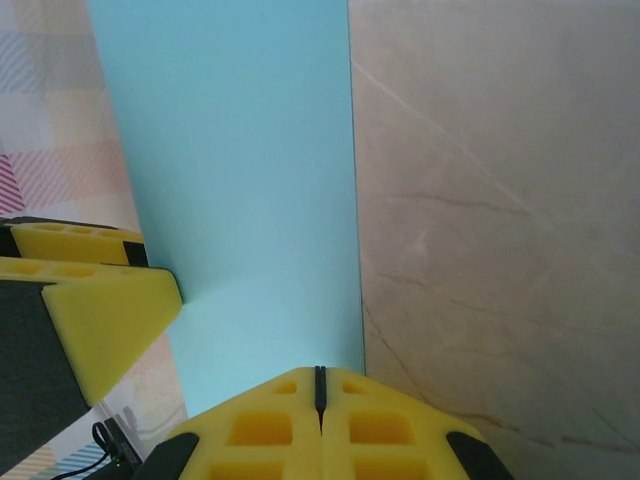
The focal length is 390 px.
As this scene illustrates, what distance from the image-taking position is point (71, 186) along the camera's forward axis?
286mm

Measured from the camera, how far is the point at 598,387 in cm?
5.5

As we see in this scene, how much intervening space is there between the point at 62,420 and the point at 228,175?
0.079m

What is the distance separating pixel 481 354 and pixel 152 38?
0.365 feet

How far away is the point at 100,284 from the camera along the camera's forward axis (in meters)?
0.107

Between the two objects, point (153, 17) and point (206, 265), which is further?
point (206, 265)

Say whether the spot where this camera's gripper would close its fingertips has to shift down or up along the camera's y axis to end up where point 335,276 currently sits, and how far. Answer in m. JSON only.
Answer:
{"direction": "up", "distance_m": 0.027}

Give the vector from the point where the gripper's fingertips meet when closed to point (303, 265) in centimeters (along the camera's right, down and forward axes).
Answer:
(-0.4, -2.9, 0.4)

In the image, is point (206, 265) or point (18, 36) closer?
point (206, 265)

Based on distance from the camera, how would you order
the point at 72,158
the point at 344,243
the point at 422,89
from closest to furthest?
the point at 422,89 → the point at 344,243 → the point at 72,158

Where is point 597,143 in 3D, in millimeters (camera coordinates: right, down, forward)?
(34, -12, 47)

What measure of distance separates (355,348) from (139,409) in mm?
326

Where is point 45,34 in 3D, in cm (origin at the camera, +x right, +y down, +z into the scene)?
(-15.1, -11.6, 21.8)

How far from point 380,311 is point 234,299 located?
0.173 feet

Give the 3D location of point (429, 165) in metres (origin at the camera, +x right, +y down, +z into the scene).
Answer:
(0.019, -0.013, 0.065)

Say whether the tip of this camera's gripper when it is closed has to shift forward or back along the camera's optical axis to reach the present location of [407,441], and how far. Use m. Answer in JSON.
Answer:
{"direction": "back", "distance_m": 0.027}

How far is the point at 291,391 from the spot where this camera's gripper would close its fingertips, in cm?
1.5

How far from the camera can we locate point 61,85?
225 millimetres

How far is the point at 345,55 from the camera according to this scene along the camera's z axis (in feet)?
0.233

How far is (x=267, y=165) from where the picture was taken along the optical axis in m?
0.095

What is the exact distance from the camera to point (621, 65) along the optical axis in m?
0.044

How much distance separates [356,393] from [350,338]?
0.017 metres

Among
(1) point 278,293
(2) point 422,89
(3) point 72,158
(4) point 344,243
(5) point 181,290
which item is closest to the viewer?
(2) point 422,89

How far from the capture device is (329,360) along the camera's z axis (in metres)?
0.100

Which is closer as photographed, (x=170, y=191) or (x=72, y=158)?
(x=170, y=191)

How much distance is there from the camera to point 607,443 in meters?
0.057

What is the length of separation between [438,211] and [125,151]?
0.109 m
